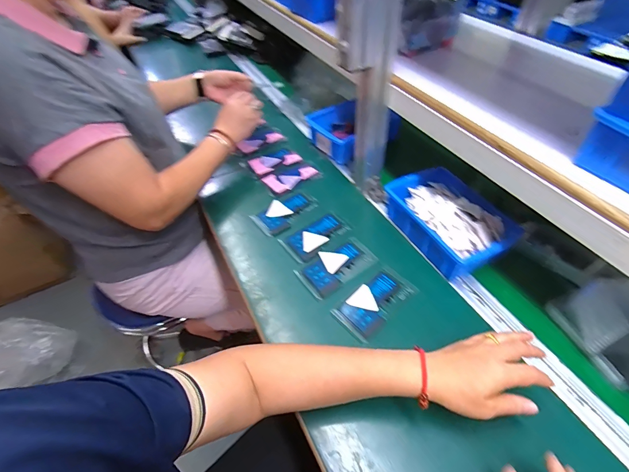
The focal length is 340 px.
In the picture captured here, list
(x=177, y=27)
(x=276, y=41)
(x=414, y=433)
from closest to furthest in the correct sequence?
(x=414, y=433) < (x=276, y=41) < (x=177, y=27)

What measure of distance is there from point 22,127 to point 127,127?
0.135 meters

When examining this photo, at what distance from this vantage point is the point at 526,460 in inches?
16.02

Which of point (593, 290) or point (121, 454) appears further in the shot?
point (593, 290)

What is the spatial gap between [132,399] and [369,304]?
33.8 cm

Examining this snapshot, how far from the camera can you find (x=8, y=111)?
0.422 metres

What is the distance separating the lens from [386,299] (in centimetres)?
53.1

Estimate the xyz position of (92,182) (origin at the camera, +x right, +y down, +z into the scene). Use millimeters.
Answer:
(-321, -78, 498)

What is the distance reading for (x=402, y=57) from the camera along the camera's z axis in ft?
1.903

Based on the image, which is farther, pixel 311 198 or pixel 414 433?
pixel 311 198

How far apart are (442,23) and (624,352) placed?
1.843 ft

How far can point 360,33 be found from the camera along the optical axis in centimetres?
47.8

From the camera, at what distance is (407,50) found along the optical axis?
57.5 cm

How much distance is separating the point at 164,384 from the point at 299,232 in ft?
1.222

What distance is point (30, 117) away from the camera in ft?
1.398

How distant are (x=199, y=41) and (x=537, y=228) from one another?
1302mm

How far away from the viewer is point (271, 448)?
1.678 ft

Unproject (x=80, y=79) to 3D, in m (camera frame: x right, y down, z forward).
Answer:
(-0.313, -0.209, 0.460)

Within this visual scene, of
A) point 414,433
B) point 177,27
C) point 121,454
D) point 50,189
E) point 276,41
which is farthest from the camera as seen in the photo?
point 177,27

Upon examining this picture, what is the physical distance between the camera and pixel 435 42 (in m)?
0.595

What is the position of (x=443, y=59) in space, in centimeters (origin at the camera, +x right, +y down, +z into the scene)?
(23.1, -31.5, 61.5)

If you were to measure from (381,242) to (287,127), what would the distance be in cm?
41.2
